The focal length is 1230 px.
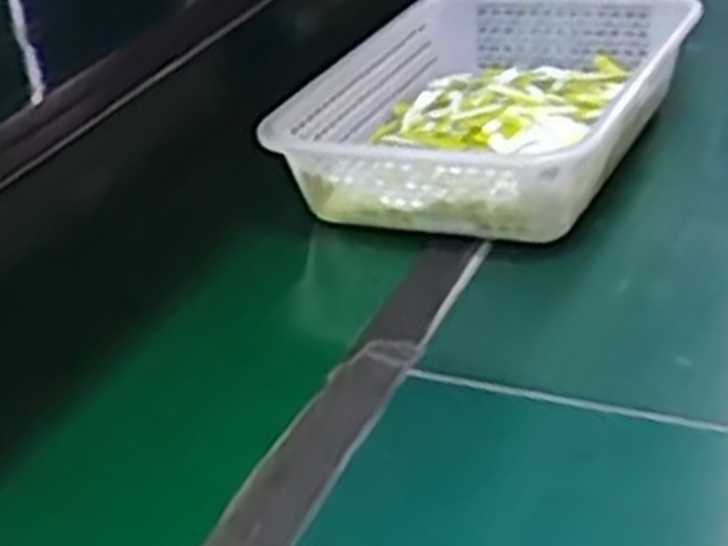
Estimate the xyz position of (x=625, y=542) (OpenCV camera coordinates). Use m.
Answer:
(0.131, 0.135, 0.617)

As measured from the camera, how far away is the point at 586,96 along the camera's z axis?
1.04 m

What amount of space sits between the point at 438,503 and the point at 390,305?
307 mm

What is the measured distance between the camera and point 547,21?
3.743ft

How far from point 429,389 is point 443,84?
48.1 cm

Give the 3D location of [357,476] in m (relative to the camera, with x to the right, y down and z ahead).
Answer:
(-0.003, 0.113, 0.686)

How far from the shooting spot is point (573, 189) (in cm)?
85.9

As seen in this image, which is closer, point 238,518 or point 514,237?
point 238,518

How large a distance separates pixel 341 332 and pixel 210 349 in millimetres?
114

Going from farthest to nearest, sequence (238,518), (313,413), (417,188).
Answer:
(417,188) > (313,413) > (238,518)

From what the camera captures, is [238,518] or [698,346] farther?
[698,346]

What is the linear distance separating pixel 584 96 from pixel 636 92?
0.10 m

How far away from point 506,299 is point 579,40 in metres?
0.42

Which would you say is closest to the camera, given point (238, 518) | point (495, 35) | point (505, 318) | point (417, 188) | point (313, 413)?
point (238, 518)

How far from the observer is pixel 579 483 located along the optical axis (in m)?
0.67

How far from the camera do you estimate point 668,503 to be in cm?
63.9

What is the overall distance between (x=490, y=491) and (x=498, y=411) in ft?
0.21

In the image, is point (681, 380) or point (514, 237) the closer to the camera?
point (681, 380)

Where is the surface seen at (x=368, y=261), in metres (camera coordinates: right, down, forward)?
(0.004, -0.009, 0.953)

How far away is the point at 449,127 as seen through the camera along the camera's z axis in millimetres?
1004

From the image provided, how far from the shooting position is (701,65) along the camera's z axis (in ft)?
4.03

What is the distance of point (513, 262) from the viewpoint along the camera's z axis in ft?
2.88

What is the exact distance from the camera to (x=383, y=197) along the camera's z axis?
0.92m
